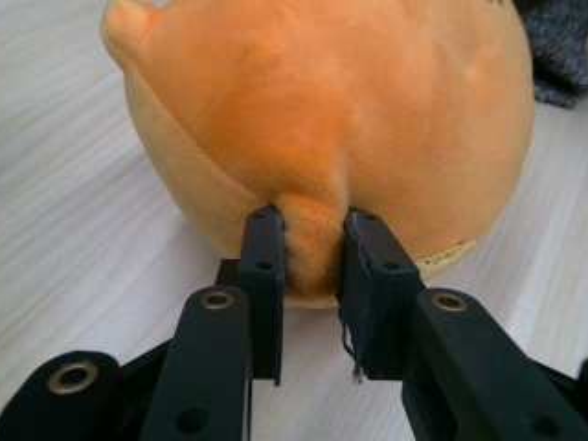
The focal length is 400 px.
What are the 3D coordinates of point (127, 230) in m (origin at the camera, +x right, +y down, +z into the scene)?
(-0.075, 0.005, 0.176)

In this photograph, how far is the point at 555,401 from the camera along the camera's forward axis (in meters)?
0.05

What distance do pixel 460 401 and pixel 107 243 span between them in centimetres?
15.7

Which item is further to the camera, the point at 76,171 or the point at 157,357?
the point at 76,171

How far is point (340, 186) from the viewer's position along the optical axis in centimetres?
9.8

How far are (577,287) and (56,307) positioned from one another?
22.3 centimetres

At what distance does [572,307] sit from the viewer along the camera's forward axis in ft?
0.58

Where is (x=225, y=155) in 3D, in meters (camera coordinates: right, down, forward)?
(-0.018, -0.017, 0.101)

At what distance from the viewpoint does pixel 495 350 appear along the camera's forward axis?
0.197 ft

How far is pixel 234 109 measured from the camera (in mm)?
98

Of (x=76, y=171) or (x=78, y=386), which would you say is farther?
(x=76, y=171)

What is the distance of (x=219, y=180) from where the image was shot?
10.4cm

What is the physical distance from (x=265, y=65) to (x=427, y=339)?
0.234 ft

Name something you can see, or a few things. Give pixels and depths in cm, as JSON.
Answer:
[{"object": "plush toy", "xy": [320, 101], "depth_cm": 10.5}]

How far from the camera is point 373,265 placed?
7.7 centimetres

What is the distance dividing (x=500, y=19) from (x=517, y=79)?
0.03m

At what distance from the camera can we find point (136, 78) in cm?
11.5

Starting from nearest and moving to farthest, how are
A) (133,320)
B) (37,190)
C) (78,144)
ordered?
(133,320)
(37,190)
(78,144)
